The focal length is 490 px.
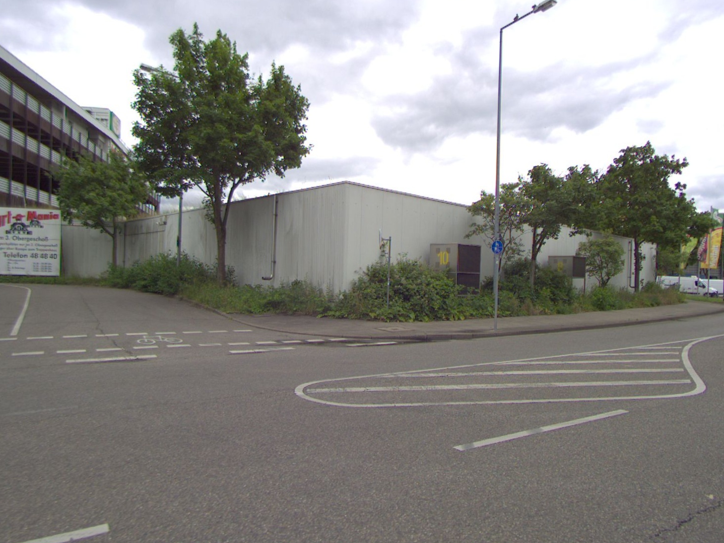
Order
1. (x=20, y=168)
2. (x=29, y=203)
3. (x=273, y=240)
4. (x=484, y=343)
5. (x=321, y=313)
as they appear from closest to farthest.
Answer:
(x=484, y=343) < (x=321, y=313) < (x=273, y=240) < (x=29, y=203) < (x=20, y=168)

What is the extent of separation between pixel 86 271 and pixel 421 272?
1100 inches

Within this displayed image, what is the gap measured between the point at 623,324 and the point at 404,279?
854 centimetres

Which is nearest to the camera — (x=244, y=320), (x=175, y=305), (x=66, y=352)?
(x=66, y=352)

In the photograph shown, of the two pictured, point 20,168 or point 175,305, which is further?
point 20,168

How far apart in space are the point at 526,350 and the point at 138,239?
29.1 m

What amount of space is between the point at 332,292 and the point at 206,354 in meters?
8.52

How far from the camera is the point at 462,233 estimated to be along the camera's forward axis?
21.7 m

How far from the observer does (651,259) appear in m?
42.2

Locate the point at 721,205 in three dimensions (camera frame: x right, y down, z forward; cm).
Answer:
(2953, -519, 4197)

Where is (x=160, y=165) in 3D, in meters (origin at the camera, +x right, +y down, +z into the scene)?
(-9.19, -4.64, 21.80)

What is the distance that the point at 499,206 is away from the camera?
2170 cm

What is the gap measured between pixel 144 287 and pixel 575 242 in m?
26.2

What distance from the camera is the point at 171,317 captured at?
14.6 meters

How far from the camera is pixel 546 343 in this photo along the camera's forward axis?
477 inches

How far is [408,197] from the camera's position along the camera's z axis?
20267 millimetres

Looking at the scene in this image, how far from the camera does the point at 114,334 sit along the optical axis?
11.0 meters

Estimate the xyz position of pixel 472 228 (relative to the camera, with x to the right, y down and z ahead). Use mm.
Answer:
(4825, -1832, 21791)

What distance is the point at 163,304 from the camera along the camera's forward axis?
18.3 metres

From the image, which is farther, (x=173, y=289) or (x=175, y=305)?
(x=173, y=289)

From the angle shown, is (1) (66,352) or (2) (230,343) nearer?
(1) (66,352)

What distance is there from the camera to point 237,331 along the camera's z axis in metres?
12.5

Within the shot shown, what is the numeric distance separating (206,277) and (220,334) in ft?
37.3
